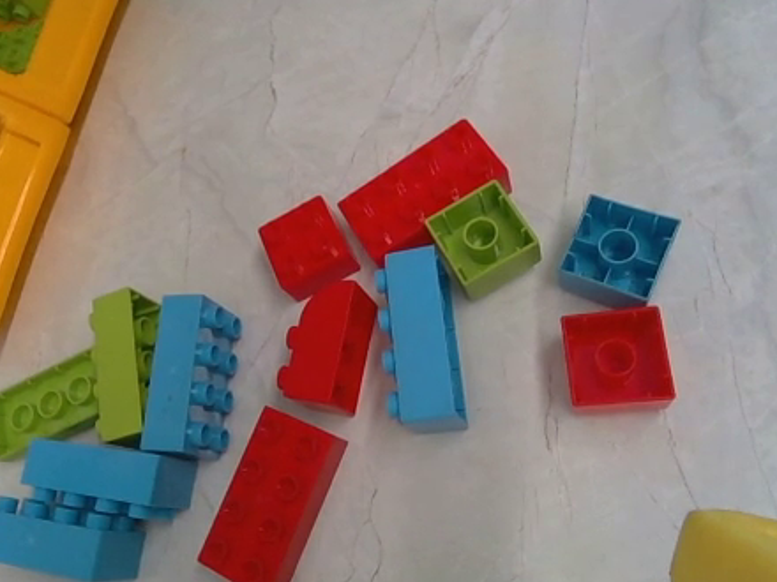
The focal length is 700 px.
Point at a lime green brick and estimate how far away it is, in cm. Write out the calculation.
Position in the image: (486, 242)
Edges: (461, 200), (509, 279)
Size in pixels = √((509 - 461)² + (279 - 200)²) = 92 px
Real size ≈ 3.5 cm
Depth = focal length × real size / size in pixels = 700 × 3.5 / 92 = 26.6 cm
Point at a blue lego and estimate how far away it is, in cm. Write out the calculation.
Position in the image: (620, 246)
Edges: (597, 302), (634, 209)
Size in pixels = √((634 - 597)² + (302 - 209)²) = 100 px
Real size ≈ 3.6 cm
Depth = focal length × real size / size in pixels = 700 × 3.6 / 100 = 25.2 cm
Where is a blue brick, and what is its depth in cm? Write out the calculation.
Position in the image: (193, 364)
Edges: (182, 454), (206, 299)
Size in pixels = √((206 - 182)² + (454 - 299)²) = 157 px
Real size ≈ 6.2 cm
Depth = focal length × real size / size in pixels = 700 × 6.2 / 157 = 27.6 cm
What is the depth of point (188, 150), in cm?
35.0
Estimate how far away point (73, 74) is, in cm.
34.9
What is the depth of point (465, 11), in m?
0.322
